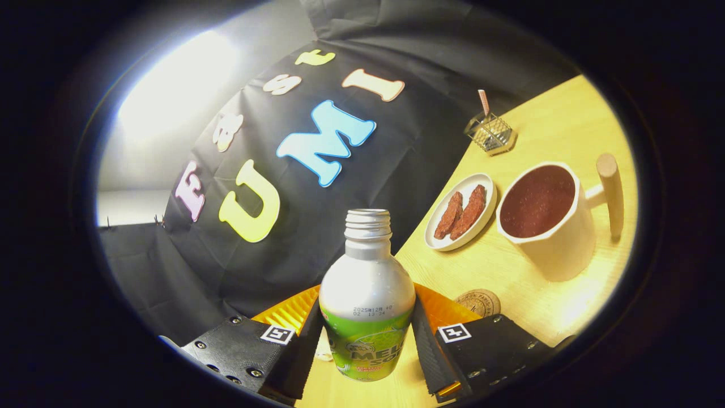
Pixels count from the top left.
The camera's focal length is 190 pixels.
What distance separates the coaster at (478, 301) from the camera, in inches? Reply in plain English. Somewhere near 6.3in.
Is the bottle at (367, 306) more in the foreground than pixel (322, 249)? Yes.
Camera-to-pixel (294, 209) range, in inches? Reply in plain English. The depth is 23.2in.
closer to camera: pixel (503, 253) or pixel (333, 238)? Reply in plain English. Pixel (503, 253), it seems.
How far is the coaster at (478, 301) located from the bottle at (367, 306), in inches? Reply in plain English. I'd say 6.2in.
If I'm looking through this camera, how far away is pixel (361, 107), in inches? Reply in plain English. It's roughly 23.7in from the lens.
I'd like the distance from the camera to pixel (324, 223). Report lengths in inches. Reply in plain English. It's 23.2in away.
